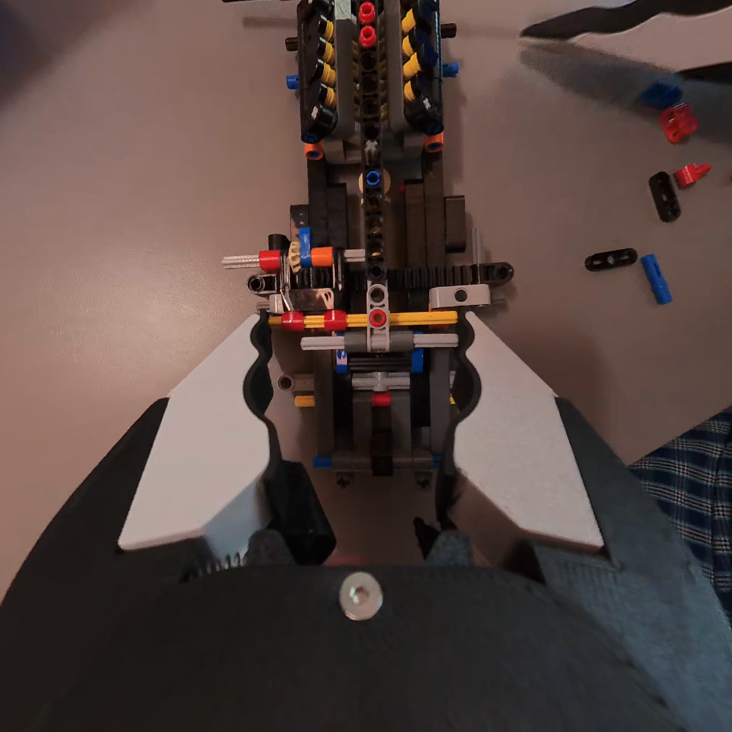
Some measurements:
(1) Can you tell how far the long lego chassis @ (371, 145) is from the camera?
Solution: 11.9 centimeters.
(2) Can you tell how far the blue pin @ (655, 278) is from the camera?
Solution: 16.6 centimeters.
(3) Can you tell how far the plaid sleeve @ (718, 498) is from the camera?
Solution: 23.8 centimeters.
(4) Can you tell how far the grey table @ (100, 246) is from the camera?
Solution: 14.8 centimeters.
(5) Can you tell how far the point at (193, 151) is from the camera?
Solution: 15.0 centimeters.
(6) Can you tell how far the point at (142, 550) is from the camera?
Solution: 6.0 centimeters.
